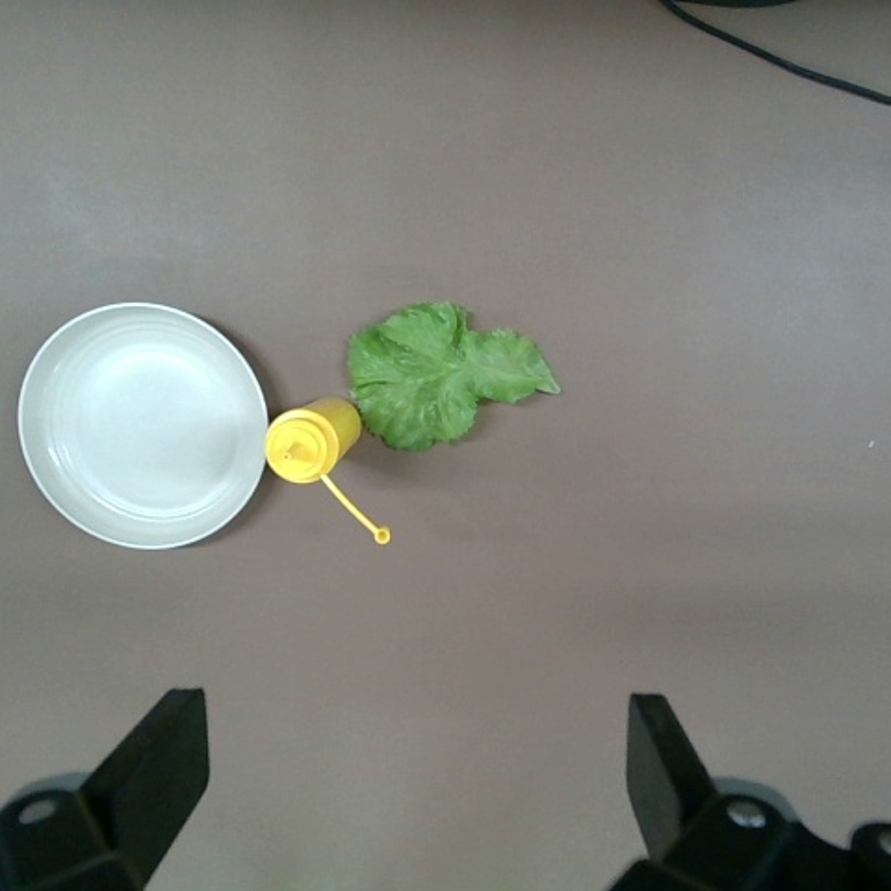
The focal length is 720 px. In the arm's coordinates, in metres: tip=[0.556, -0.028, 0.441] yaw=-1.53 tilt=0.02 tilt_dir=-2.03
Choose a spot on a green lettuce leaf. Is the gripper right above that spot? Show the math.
Green lettuce leaf: at (424, 370)
Spot straight below the gripper: (446, 454)
Gap right in the picture ≈ -0.016 m
Gap up in the picture ≈ 0.071 m
Picture right, in the arm's axes = (cos(yaw), sin(yaw)) = (cos(-1.53), sin(-1.53)) = (0.041, -0.999)
Picture up, in the arm's axes = (-sin(yaw), cos(yaw)) = (0.999, 0.041)
Move = gap right × picture right + gap up × picture up = -0.016 × (0.041, -0.999) + 0.071 × (0.999, 0.041) = (0.070, 0.019) m
New position = tip + move = (0.556, -0.028) + (0.070, 0.019) = (0.626, -0.009) m
Distance to move = √(0.070² + 0.019²) = 0.073 m
Lined up (within 0.02 m)? 0.073 ≥ 0.02, so no
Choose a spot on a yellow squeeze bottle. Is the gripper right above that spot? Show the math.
Yellow squeeze bottle: at (309, 437)
Spot straight below the gripper: (446, 454)
Gap right in the picture ≈ -0.084 m
Gap up in the picture ≈ 0.032 m
Picture right, in the arm's axes = (cos(yaw), sin(yaw)) = (cos(-1.53), sin(-1.53)) = (0.041, -0.999)
Picture up, in the arm's axes = (-sin(yaw), cos(yaw)) = (0.999, 0.041)
Move = gap right × picture right + gap up × picture up = -0.084 × (0.041, -0.999) + 0.032 × (0.999, 0.041) = (0.029, 0.085) m
New position = tip + move = (0.556, -0.028) + (0.029, 0.085) = (0.585, 0.057) m
Distance to move = √(0.029² + 0.085²) = 0.090 m
Lined up (within 0.02 m)? 0.090 ≥ 0.02, so no
